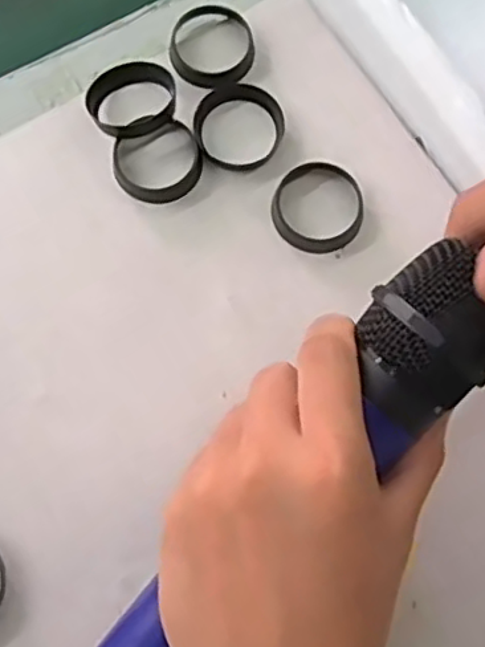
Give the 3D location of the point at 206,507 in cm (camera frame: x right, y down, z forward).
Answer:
(-1.1, 5.7, 24.0)

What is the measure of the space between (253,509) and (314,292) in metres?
0.140

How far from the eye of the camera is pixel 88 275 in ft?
1.149

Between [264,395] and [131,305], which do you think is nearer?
[264,395]

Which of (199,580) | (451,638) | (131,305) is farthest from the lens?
(131,305)

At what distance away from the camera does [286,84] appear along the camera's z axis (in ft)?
1.229

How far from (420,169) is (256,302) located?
4.06 inches

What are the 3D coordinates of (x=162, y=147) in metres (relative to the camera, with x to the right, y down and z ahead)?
(-0.039, -0.087, 0.362)

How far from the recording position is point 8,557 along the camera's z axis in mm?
325

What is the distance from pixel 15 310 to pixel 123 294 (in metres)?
0.051

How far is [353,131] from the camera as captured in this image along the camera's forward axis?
365mm

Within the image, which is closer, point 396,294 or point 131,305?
point 396,294

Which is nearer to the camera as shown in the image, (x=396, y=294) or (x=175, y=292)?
(x=396, y=294)

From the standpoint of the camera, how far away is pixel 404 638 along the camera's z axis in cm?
31.5

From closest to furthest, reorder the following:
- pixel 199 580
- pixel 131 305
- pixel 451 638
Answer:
pixel 199 580
pixel 451 638
pixel 131 305

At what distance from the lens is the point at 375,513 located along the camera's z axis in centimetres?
23.9

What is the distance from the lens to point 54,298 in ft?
1.142

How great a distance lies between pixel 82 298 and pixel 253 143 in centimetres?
11.2

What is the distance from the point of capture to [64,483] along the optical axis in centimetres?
33.2

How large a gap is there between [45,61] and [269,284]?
17.0 centimetres

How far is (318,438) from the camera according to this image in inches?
9.16

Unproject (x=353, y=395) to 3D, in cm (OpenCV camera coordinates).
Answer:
(3.6, 2.3, 24.4)

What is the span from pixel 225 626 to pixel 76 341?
0.507 feet
